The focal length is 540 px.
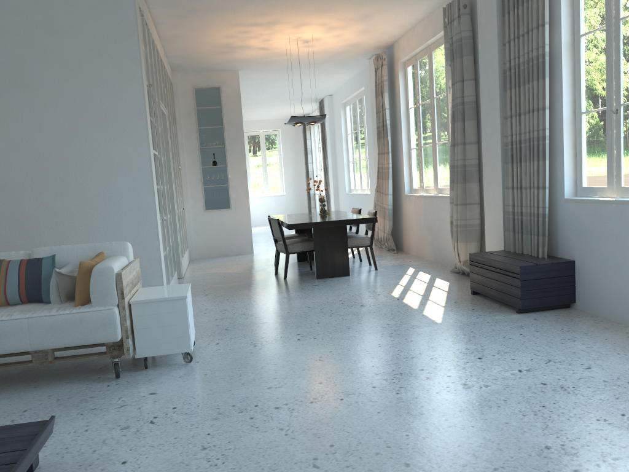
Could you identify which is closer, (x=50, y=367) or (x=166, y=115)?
(x=50, y=367)

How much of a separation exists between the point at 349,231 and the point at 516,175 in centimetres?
334

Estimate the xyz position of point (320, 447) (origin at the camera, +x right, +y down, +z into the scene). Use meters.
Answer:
(0.03, 0.93, 2.47)

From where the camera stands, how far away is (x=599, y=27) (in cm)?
414

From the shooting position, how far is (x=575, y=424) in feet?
8.25

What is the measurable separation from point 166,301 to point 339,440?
1706 mm

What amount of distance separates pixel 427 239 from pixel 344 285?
1971 millimetres

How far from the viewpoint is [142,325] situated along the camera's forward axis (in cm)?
368

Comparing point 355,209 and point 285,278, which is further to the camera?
point 355,209

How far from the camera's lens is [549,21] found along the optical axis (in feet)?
15.0

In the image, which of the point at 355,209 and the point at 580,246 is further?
the point at 355,209

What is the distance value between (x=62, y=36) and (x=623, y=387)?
16.5ft

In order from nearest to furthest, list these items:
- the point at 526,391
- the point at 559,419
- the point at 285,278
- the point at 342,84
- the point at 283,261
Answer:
the point at 559,419, the point at 526,391, the point at 285,278, the point at 283,261, the point at 342,84

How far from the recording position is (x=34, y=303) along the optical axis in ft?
12.6

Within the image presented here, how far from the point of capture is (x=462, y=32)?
18.9 feet

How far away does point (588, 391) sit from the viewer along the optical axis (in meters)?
2.87

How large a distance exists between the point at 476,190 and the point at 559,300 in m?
1.78

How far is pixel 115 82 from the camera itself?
493cm

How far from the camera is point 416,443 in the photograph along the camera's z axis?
8.02 feet

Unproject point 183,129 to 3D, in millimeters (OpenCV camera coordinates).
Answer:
(-2270, -1973, 9472)

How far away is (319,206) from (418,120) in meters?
1.90

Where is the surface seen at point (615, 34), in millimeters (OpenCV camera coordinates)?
(2200, -1523, 3986)

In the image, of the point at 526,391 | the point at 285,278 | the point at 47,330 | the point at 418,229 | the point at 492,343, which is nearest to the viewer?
the point at 526,391
